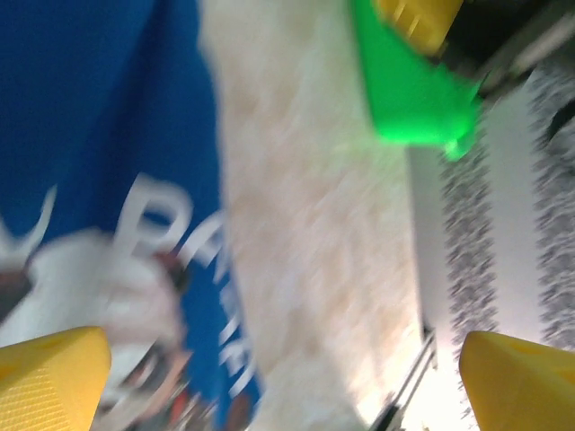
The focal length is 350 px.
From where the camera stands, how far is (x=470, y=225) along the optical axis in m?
0.595

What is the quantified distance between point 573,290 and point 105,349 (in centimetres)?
65.6

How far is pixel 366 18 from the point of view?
0.401 meters

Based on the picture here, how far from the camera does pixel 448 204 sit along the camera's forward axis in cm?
61.0

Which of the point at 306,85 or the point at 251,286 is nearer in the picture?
the point at 251,286

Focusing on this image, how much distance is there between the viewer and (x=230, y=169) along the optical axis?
9.45 inches

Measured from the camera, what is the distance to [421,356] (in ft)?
1.934

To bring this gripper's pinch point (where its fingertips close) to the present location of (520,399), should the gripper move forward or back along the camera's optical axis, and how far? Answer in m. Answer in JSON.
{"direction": "back", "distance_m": 0.021}

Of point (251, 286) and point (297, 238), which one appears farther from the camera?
point (297, 238)

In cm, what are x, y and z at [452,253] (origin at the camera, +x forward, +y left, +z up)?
(61.7, -29.9, -6.2)

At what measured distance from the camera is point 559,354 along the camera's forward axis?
7.6cm

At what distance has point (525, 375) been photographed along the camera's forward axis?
71 mm

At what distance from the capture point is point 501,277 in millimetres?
579

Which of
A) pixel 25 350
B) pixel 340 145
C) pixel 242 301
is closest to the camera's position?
pixel 25 350

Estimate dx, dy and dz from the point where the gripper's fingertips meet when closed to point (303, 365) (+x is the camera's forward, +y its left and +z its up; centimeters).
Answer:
(20.7, -1.8, -9.1)

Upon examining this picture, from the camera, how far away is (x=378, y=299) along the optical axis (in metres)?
0.443

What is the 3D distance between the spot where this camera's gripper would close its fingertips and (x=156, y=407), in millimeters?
83

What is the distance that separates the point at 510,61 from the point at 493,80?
0.078ft

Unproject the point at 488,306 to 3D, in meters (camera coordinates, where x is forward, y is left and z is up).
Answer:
(0.595, -0.351, -0.150)

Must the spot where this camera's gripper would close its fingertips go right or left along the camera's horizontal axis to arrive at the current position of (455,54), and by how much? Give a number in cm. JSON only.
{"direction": "right", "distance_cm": 8.1}

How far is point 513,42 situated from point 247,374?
0.695 feet

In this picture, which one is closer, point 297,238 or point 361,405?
point 297,238

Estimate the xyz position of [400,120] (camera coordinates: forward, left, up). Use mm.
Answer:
(411, -138, 114)

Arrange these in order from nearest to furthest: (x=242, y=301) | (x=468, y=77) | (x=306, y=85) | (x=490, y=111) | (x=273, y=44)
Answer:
(x=468, y=77) → (x=242, y=301) → (x=273, y=44) → (x=306, y=85) → (x=490, y=111)

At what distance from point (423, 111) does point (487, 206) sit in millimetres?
284

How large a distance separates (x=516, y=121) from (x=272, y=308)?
1.659 feet

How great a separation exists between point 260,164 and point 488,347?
0.680 ft
